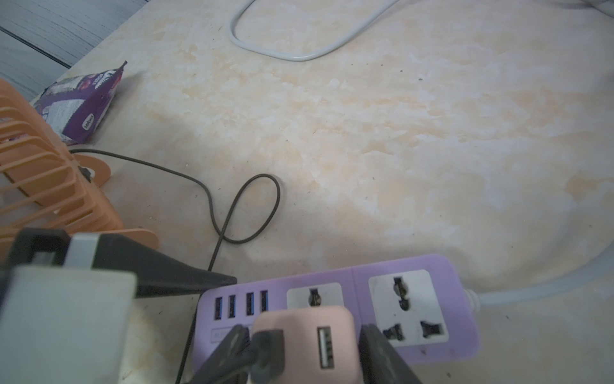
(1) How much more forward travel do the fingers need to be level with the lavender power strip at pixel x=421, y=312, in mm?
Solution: roughly 10 millimetres
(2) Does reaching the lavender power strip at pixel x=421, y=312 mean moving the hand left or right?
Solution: right
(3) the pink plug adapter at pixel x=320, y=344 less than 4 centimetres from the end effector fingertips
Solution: yes
